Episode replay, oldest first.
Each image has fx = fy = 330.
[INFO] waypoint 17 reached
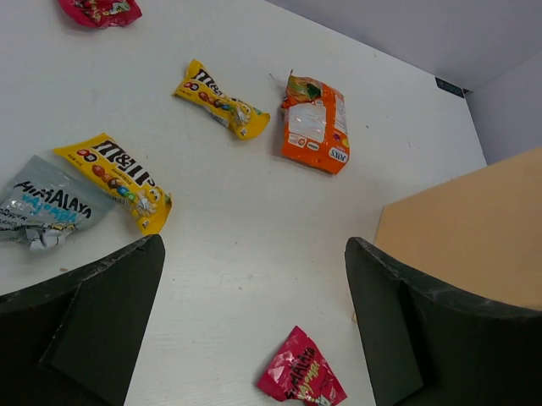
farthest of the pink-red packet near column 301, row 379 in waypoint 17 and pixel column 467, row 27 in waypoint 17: pixel column 467, row 27 in waypoint 17
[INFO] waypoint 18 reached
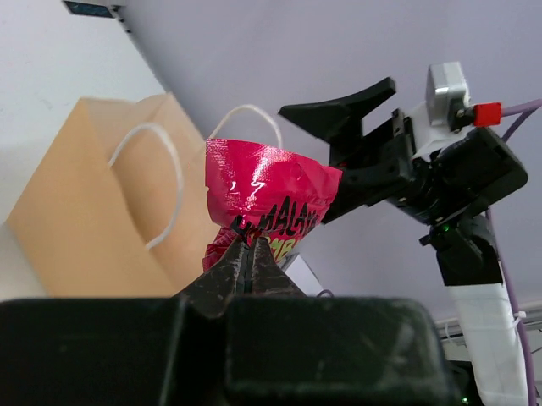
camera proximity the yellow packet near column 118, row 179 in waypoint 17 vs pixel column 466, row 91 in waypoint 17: the yellow packet near column 118, row 179 in waypoint 17
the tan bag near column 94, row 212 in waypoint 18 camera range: 0.303 m
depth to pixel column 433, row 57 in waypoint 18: 0.561 m
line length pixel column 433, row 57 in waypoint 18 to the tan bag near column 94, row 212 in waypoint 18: 0.575 m
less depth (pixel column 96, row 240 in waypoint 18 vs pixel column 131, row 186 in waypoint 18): pixel column 96, row 240 in waypoint 18
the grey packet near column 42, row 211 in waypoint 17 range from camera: 0.319 m
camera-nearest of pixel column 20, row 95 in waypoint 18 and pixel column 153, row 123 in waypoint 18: pixel column 153, row 123 in waypoint 18
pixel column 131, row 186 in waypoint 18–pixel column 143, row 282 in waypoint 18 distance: 0.172 m
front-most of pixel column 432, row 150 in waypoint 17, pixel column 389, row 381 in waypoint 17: pixel column 389, row 381 in waypoint 17
